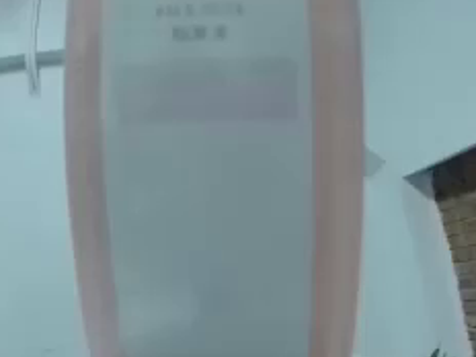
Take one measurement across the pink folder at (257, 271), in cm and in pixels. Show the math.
Real size ~ 5.3 cm
Edges: (76, 271), (360, 271)
Size in pixels = 360 - 76 = 284 px
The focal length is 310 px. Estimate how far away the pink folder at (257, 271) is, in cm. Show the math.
Depth = focal length * real size / size in pixels = 310 * 5.3 / 284 = 5.8 cm
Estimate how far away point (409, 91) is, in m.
1.106
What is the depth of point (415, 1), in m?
0.978
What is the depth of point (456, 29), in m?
0.867
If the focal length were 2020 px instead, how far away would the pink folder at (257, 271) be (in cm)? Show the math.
Depth = focal length * real size / size in pixels = 2020 * 5.3 / 284 = 37.7 cm
